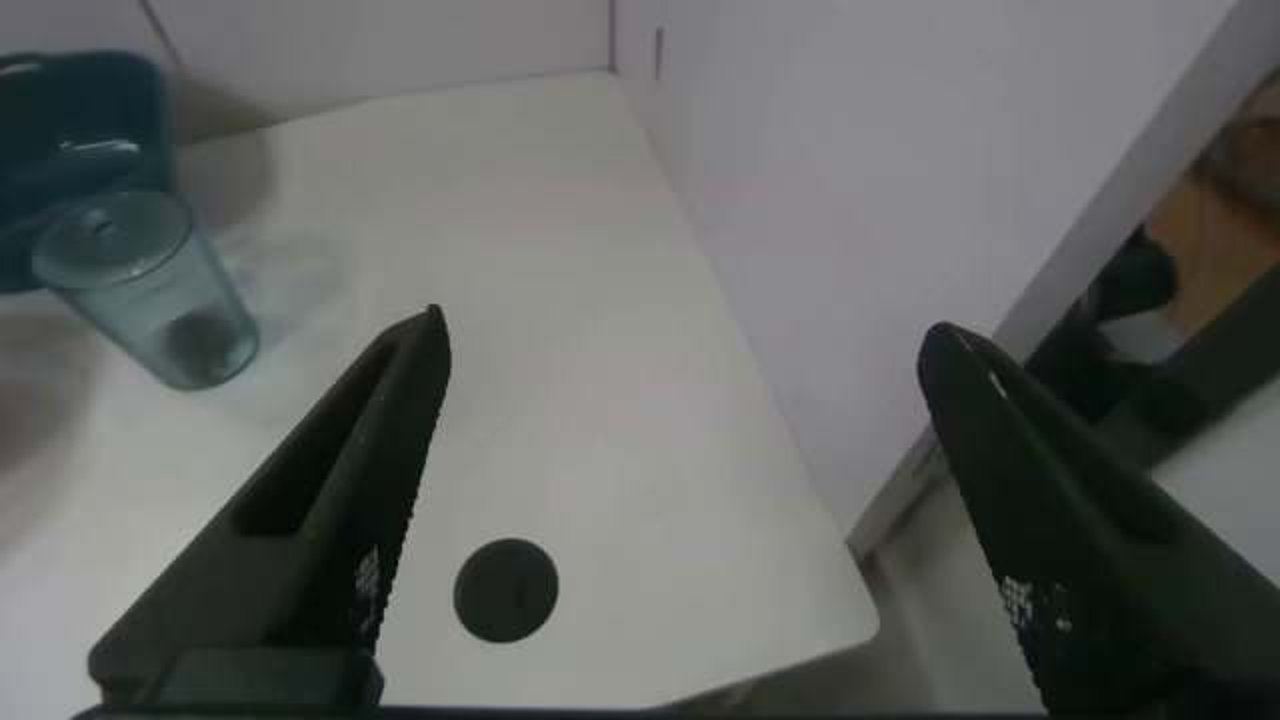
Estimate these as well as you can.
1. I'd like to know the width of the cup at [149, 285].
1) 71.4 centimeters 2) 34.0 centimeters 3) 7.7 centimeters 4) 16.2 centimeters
3
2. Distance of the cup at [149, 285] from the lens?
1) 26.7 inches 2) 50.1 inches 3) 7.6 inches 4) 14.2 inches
4
